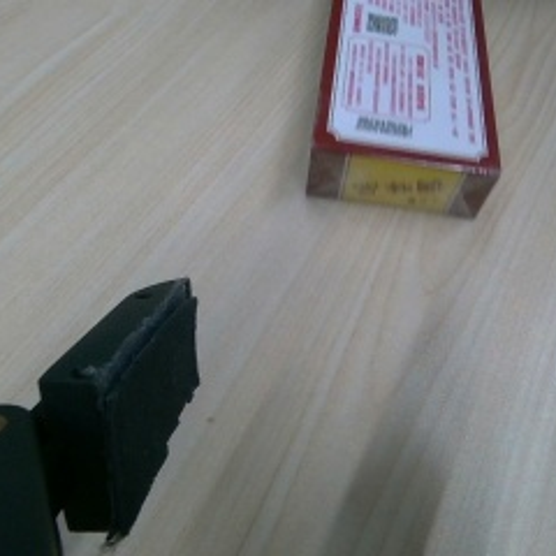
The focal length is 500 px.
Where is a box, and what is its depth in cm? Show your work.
Pixel: (406, 149)
Edges: (321, 88), (491, 111)
Size in the image = sqrt((491 - 321)**2 + (111 - 88)**2) = 172 px
Physical size ~ 5.5 cm
Depth = focal length * physical size / size in the image = 500 * 5.5 / 172 = 16.0 cm
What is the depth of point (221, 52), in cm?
19.8
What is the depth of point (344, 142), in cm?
14.9
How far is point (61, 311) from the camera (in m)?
0.137
